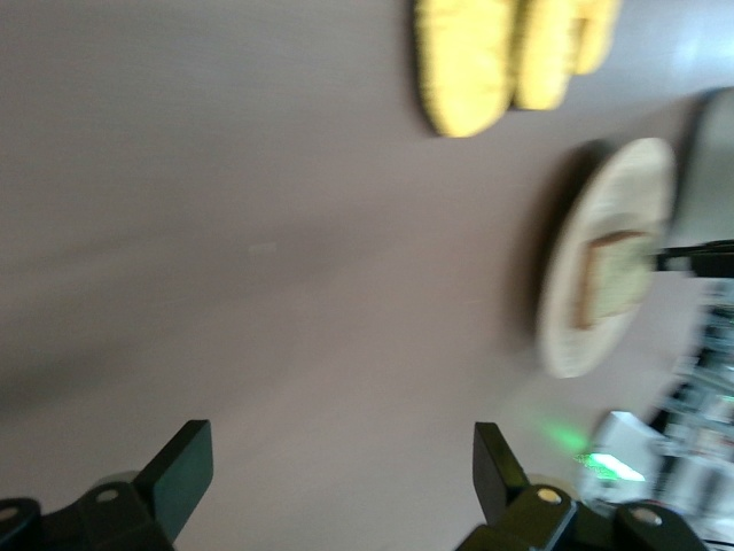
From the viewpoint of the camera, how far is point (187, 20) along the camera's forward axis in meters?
0.195

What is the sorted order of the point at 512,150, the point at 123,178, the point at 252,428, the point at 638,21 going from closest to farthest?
the point at 123,178 < the point at 252,428 < the point at 512,150 < the point at 638,21

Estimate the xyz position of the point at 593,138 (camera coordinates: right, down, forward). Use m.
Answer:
(0.251, -0.160, 0.498)

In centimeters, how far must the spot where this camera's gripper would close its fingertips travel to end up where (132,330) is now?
12.7

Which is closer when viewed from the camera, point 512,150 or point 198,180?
point 198,180

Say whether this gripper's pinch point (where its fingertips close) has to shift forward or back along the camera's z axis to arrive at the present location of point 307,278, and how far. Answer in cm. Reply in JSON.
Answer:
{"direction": "forward", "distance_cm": 12.0}

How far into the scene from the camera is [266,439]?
11.86 inches

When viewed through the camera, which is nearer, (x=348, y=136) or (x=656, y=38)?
(x=348, y=136)

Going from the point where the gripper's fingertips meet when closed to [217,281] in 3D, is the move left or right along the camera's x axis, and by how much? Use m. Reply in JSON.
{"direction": "left", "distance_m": 0.073}

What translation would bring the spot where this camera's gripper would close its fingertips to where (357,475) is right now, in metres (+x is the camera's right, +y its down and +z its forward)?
(-0.001, 0.107, 0.221)

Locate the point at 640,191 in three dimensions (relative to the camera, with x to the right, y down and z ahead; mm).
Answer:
(358, -118, 585)

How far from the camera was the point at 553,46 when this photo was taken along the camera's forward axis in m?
0.336

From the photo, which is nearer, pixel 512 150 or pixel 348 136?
pixel 348 136

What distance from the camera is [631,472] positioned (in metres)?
0.893

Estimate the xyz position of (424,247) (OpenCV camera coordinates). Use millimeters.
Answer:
(43, -26, 354)

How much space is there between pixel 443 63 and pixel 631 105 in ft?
1.268

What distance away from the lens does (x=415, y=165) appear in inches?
12.54

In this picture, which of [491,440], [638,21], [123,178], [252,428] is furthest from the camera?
[638,21]

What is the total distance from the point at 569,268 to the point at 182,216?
1.402ft

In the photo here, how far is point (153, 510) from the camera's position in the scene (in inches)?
4.43

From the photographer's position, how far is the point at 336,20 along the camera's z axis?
0.243 meters

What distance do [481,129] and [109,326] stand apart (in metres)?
0.296

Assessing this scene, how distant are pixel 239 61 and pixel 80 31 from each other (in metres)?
0.066

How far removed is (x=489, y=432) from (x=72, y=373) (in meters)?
0.189

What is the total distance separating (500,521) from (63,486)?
225 mm

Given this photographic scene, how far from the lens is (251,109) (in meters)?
0.226

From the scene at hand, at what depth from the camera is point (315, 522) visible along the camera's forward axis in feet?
1.200
